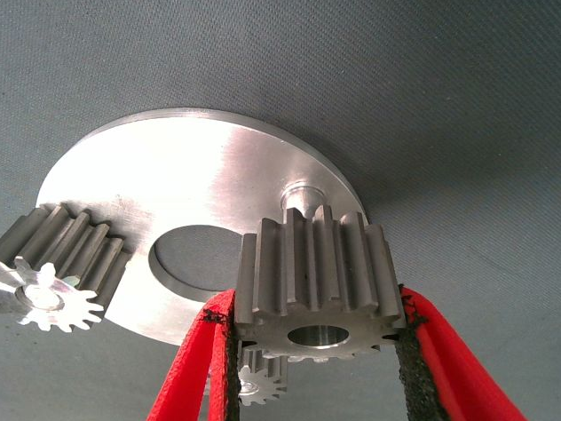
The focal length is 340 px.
How far away does the smaller gear at pixel (314,278) sit from the point where this was shot? No need to be exact. Reply in plain English. Depth: 8 centimeters.
Estimate how far from the lens the round metal plate at pixel (192,191) is. No need to be exact. Reply in plain English. Somewhere near 12 centimeters.
The point at (470,347) nearer to the lens than the point at (481,192)? (Y/N) N
Give me the range from the camera to the bare peg at pixel (303,193). No need to be exact. Reply in plain English. 12 centimeters from the camera.
Depth to the point at (402,218), please. No need to be exact. Reply in plain English. Maybe 13 centimeters.
Could you estimate how far the point at (373,154) is from the camera? No need to be exact. Reply in plain English. The camera is 12 centimeters from the point at (373,154).
How far off is the point at (484,24) from whoever took this picture? No need to be exact. Reply in plain English. Depth: 9 centimeters.
